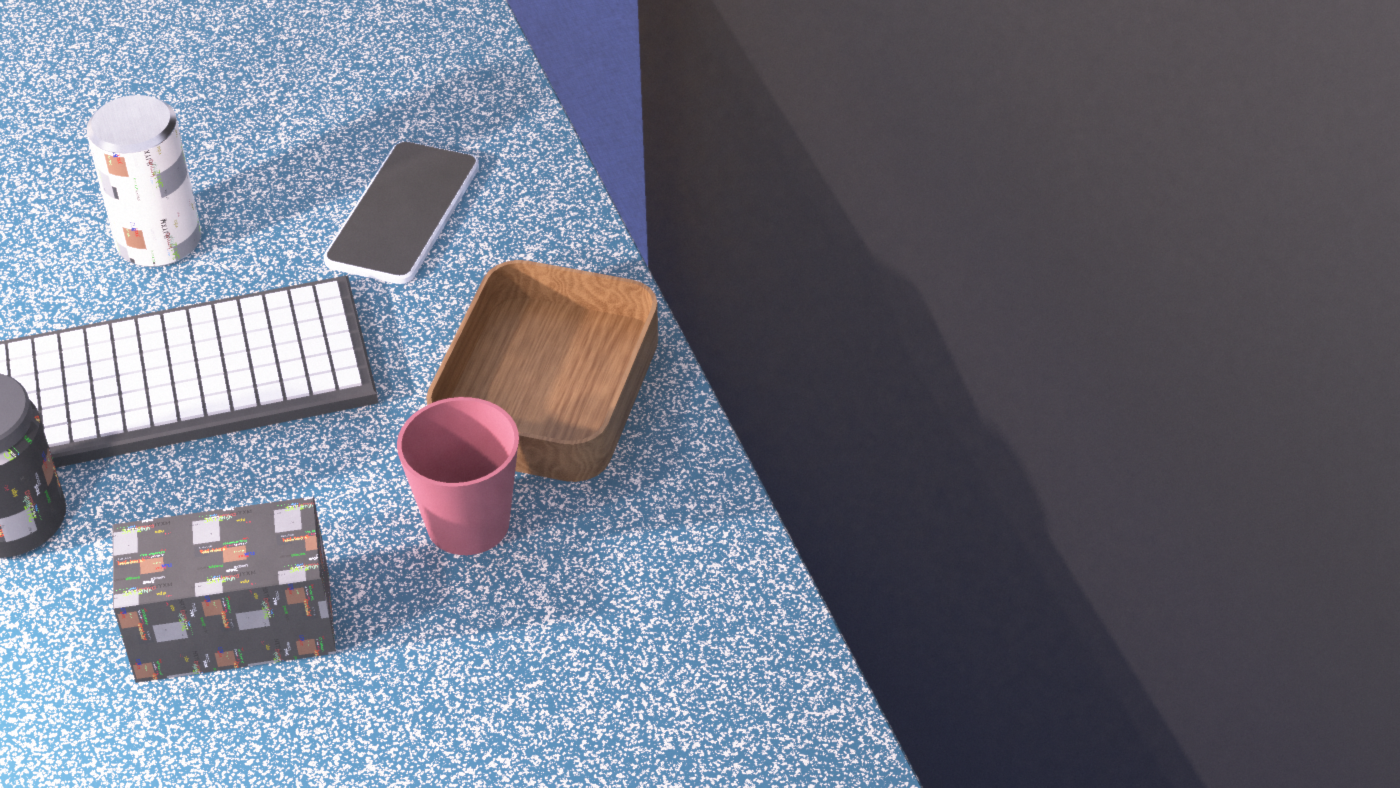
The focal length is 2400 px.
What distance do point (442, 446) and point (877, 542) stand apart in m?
0.62

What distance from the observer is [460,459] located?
1.66 m

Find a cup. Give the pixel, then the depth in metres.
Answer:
(460,456), 1.657 metres

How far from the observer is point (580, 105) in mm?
3248

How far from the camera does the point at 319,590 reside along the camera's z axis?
153.6 cm

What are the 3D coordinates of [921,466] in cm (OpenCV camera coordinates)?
(18.3, 6.0, 198.8)

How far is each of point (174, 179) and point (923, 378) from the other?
0.60m

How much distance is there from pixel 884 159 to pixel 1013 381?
0.777ft

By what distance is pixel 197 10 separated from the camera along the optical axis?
2074 mm

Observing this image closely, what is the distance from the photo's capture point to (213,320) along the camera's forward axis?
1784 mm

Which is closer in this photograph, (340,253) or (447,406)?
(447,406)

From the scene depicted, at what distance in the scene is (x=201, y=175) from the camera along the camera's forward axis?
1.92 m

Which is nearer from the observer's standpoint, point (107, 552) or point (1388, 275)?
point (1388, 275)

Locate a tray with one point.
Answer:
[554,361]

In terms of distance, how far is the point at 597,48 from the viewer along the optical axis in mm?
3334

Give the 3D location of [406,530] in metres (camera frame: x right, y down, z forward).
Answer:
(-0.203, 0.094, 1.659)

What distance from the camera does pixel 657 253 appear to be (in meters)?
2.67

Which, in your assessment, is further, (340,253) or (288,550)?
(340,253)

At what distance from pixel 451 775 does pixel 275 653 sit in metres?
0.15
